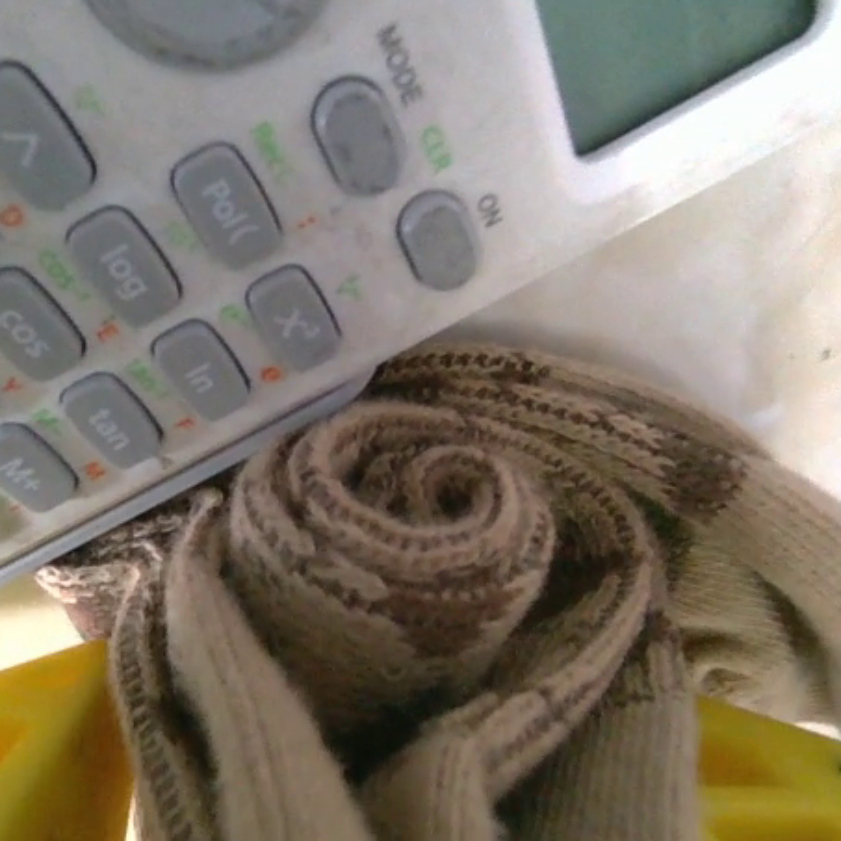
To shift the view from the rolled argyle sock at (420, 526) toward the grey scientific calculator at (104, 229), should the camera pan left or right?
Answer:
left
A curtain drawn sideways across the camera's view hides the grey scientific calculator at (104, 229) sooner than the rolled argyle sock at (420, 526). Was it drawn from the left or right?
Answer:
left
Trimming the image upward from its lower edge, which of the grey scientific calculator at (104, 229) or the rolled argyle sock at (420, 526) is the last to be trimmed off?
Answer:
the grey scientific calculator
